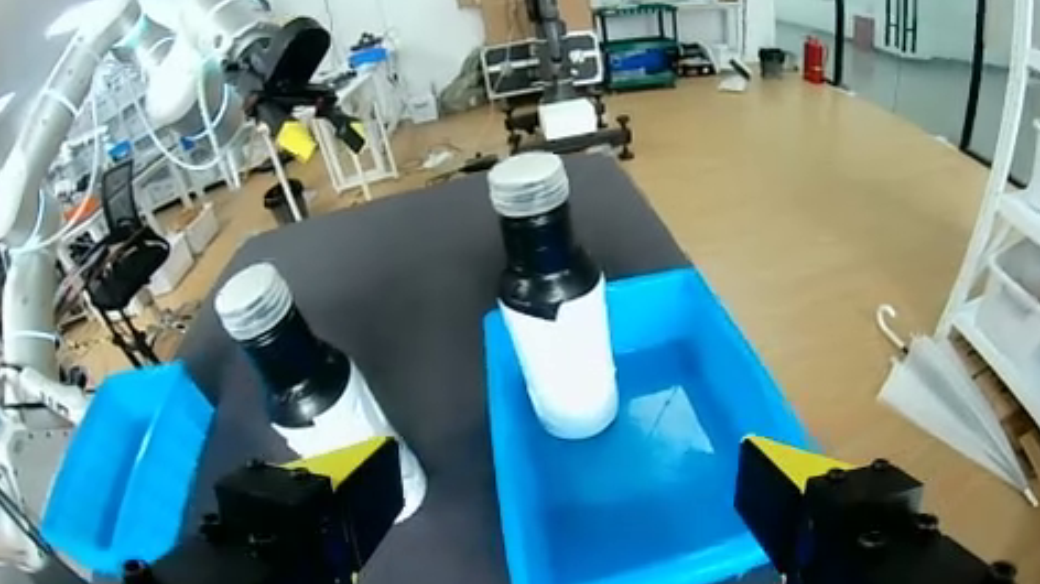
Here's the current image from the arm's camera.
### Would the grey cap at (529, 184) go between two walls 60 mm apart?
Yes

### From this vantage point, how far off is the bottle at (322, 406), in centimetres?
21.4 cm

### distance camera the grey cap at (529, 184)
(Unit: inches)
8.8 in

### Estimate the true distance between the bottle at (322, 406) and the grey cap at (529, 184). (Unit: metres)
0.161 m

